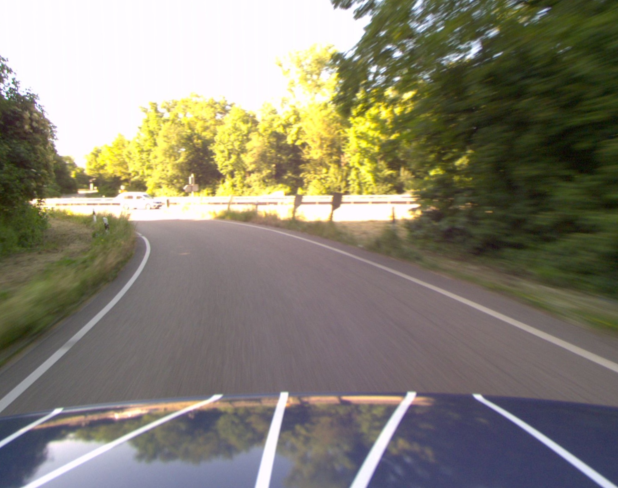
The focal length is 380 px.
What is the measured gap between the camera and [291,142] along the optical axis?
64476mm

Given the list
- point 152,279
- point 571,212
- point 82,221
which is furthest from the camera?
point 82,221

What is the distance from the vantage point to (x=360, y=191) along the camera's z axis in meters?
59.3

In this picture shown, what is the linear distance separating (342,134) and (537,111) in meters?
65.6

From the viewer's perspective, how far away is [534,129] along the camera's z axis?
653cm

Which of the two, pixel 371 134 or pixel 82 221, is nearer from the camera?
pixel 82 221

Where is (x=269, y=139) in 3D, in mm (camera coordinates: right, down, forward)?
(-7749, -19534, 68136)

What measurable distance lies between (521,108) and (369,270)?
161 inches

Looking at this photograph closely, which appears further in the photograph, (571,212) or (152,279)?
(152,279)

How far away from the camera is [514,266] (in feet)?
25.1

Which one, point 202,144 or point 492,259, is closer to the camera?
point 492,259

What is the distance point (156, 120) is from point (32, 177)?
218ft

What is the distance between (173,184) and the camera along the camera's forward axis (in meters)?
74.0

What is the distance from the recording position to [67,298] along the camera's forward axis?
5580 millimetres

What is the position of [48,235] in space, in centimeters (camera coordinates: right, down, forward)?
(-1392, -45, 1913)

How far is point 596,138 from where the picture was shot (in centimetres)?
603

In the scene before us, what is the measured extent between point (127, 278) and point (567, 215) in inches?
338

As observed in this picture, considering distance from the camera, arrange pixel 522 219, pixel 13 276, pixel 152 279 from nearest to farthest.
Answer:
pixel 522 219 → pixel 152 279 → pixel 13 276

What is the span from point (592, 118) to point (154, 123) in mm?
81748

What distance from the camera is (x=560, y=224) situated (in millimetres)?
6631

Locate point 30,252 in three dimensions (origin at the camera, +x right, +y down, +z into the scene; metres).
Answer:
(-9.87, 0.29, 12.71)

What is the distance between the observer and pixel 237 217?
22.2 meters

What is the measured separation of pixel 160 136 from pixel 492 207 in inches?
2806
